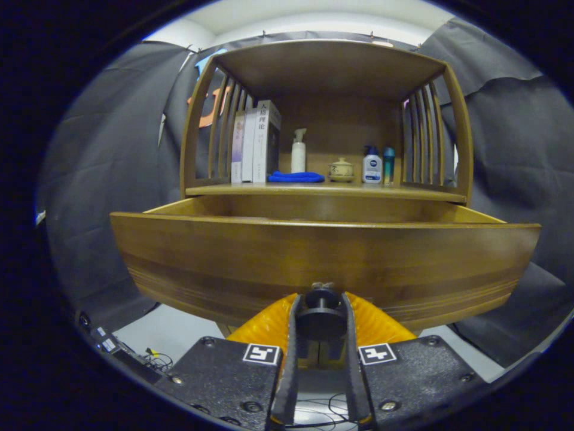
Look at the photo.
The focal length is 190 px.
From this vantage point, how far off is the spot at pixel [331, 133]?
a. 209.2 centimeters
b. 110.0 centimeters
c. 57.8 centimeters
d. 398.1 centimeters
c. 57.8 centimeters
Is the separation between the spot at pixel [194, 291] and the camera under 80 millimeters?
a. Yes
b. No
b. No
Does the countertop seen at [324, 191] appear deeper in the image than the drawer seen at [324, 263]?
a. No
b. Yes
b. Yes
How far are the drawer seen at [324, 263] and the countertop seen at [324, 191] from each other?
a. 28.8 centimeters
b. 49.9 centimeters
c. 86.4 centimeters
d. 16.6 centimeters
d. 16.6 centimeters
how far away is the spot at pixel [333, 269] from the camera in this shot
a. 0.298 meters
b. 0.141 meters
b. 0.141 meters
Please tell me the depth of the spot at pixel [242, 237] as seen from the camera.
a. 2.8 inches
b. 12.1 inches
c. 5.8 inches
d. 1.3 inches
c. 5.8 inches
